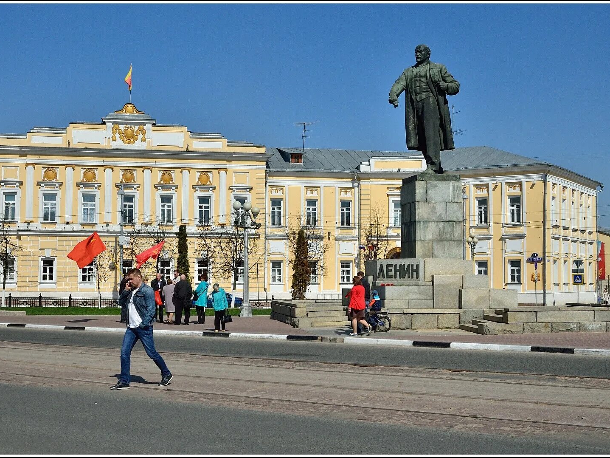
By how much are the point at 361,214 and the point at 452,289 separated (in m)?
42.2

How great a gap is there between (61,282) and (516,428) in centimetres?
5404

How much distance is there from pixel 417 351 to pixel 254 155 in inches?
1789

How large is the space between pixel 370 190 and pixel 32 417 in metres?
56.4

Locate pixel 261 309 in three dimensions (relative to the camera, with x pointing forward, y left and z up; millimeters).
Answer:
(42716, 2419, -4468)

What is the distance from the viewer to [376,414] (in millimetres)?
9054

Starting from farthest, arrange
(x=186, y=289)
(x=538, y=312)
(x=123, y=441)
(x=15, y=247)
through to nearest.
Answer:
1. (x=15, y=247)
2. (x=186, y=289)
3. (x=538, y=312)
4. (x=123, y=441)

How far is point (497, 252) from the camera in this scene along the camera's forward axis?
60.4 metres

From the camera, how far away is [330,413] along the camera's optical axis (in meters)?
9.15

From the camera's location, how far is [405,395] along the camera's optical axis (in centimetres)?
1046

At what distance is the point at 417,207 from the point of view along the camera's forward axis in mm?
21805

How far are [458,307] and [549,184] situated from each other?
4019 cm

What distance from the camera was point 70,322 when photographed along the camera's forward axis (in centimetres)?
2841

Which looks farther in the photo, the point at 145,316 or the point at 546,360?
the point at 546,360

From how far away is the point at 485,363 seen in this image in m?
14.7

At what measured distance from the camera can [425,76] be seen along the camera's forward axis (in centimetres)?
2209

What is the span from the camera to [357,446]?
7.33 m

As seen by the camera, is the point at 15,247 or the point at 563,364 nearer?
the point at 563,364

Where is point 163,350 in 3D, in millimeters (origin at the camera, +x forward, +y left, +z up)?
(16920, 3133, -2696)

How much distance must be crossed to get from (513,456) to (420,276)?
14.7 meters

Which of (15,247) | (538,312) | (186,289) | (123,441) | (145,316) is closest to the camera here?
(123,441)

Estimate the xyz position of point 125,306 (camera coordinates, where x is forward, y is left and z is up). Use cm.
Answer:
(1195, 281, -121)

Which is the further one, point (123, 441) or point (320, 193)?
point (320, 193)
